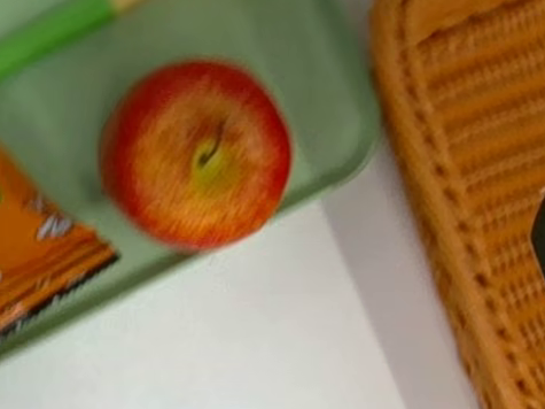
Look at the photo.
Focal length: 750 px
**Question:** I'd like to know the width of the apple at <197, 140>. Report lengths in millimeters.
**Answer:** 74

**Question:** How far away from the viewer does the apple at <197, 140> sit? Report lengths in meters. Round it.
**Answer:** 0.29

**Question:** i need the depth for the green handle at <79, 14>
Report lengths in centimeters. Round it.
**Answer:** 33

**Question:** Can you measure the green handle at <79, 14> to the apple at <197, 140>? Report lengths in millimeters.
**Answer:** 90

